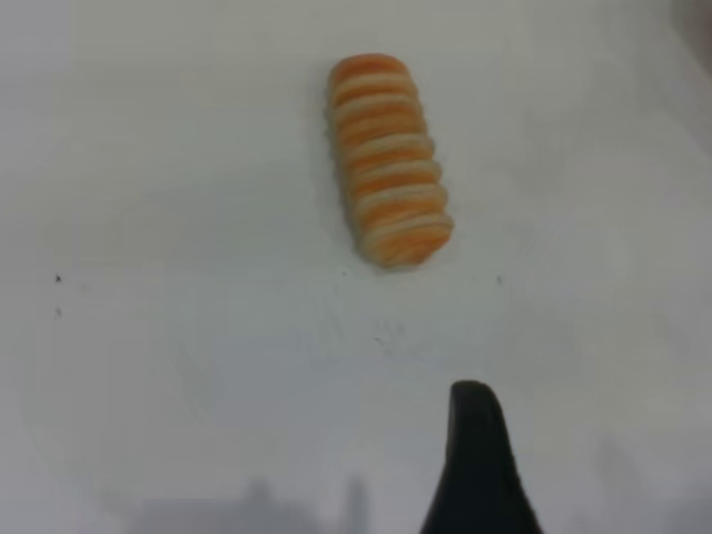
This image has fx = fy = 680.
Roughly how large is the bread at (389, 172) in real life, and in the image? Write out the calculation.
Real span ≈ 14.5 cm
Endpoints: (362, 55), (412, 264)
Span in pixels = √((412 − 362)² + (264 − 55)²) = 215 px
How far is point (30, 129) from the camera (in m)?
0.43
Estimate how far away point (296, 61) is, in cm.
48.2
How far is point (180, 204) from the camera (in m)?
0.43
